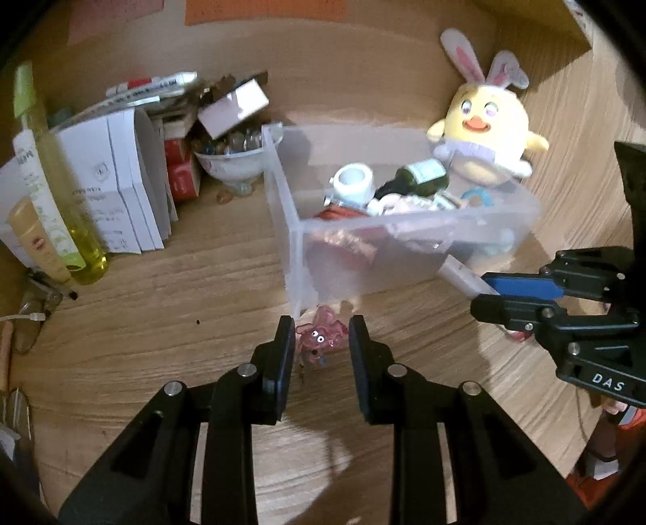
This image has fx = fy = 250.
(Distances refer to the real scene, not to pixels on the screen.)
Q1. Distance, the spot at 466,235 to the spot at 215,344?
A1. 19 centimeters

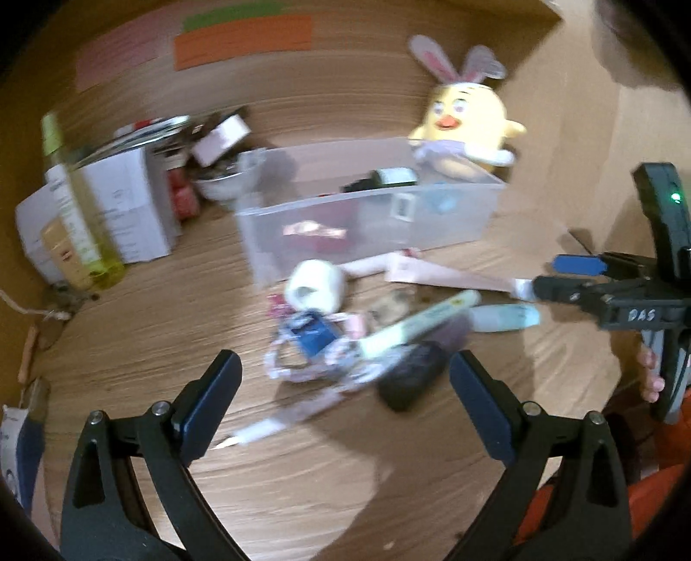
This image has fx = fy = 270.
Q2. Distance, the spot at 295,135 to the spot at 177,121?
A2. 21 centimeters

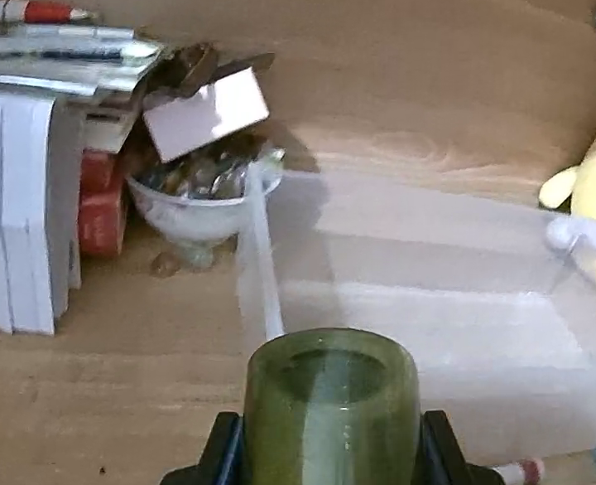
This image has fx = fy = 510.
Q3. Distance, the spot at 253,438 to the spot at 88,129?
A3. 22 centimeters

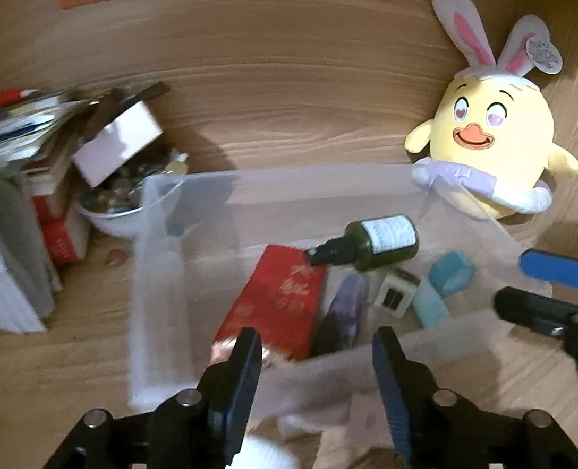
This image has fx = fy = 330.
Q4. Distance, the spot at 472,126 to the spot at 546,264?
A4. 20 centimeters

